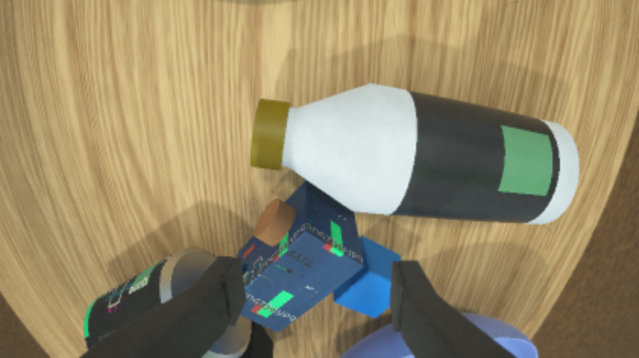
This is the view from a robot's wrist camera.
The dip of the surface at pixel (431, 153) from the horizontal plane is 26°.
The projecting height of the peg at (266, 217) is 0.010m.
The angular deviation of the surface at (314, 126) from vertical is 41°.
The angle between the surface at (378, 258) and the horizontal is 90°.
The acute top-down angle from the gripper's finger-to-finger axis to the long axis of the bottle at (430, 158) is 11°.
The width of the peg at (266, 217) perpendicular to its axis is 0.023m.
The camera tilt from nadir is 30°.
